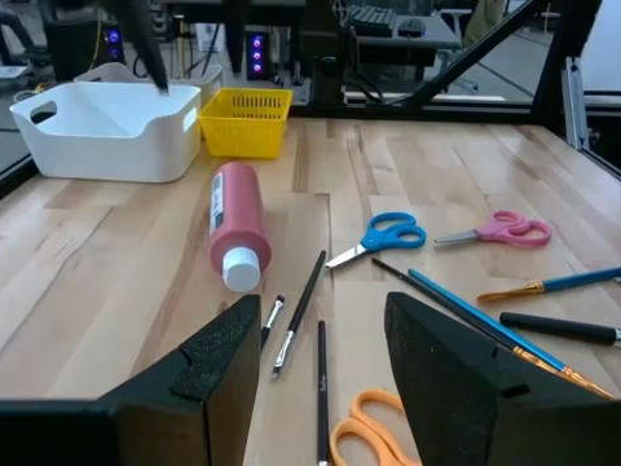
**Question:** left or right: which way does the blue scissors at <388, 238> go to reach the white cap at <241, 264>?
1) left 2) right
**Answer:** 1)

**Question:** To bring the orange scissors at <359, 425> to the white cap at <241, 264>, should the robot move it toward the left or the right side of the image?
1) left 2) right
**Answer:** 1)

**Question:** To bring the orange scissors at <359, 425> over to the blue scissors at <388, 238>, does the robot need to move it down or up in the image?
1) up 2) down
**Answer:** 1)

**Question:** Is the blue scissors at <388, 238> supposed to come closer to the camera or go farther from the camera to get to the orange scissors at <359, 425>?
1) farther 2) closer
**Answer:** 2)

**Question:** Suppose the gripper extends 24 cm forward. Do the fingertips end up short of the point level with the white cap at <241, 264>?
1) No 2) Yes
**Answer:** 1)

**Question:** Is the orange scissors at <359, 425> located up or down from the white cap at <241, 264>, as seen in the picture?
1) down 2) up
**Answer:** 1)

